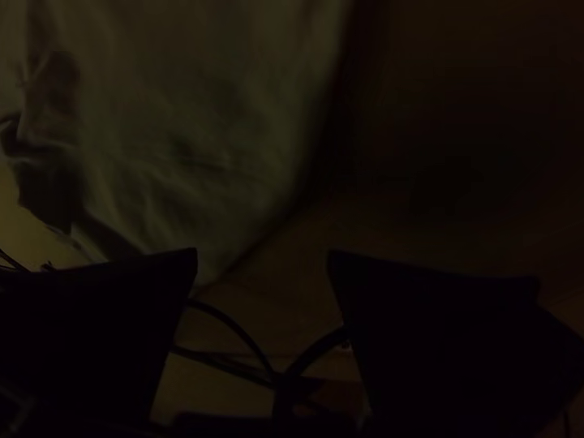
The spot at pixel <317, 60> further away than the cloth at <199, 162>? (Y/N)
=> N
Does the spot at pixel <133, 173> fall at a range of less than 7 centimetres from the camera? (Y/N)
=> N
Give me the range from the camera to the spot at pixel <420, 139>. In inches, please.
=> 4.3 inches
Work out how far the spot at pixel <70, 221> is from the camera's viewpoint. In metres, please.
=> 0.158 metres
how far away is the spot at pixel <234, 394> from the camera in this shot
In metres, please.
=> 0.254 metres
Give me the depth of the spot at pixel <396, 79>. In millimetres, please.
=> 98 millimetres
